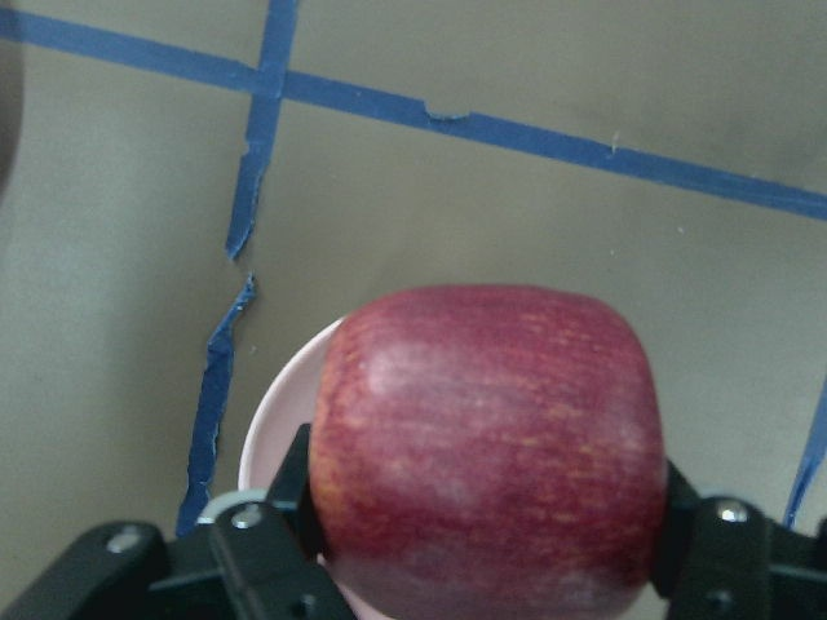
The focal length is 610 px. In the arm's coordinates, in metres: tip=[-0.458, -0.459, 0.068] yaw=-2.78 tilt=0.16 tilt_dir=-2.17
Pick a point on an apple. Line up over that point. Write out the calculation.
Apple: at (489, 459)
Going straight down, the gripper lands at: (467, 454)
Error right in the image ≈ -0.004 m
Error up in the image ≈ 0.018 m
Image right, in the arm's axes = (cos(yaw), sin(yaw)) = (cos(-2.78), sin(-2.78)) = (-0.935, -0.354)
Image up, in the arm's axes = (-sin(yaw), cos(yaw)) = (0.354, -0.935)
Move = error right · image right + error up · image up = -0.004 · (-0.935, -0.354) + 0.018 · (0.354, -0.935) = (0.010, -0.015) m
Goal = tip + move = (-0.458, -0.459) + (0.010, -0.015) = (-0.448, -0.474) m
Length of the move = √(0.010² + (-0.015)²) = 0.018 m
Lined up before the move (within 0.02 m)? 0.018 < 0.02, so yes
